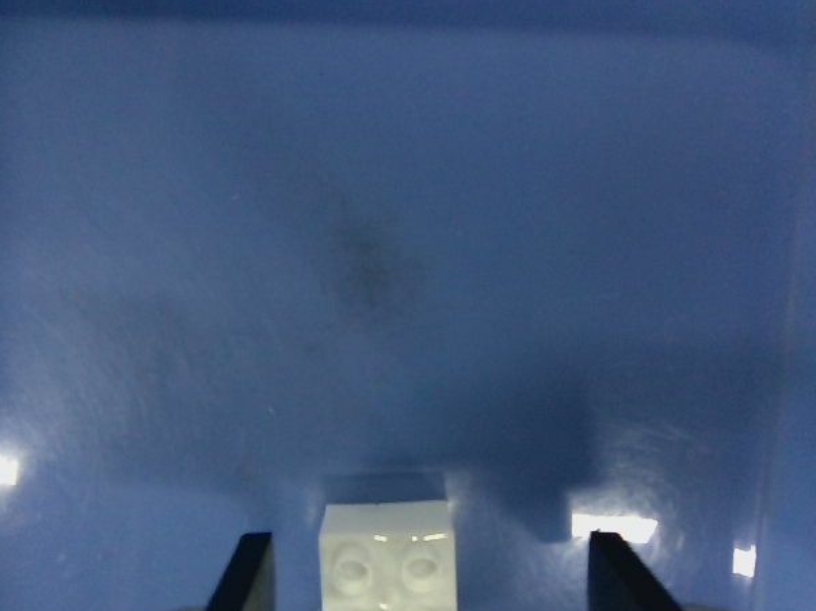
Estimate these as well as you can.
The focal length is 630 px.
Input: Is the block to your left, gripper-wise? (Y/N)
Output: Y
Input: Give me the range from the camera to the block. Reply in plain English.
Output: I'd estimate 5.7 inches.
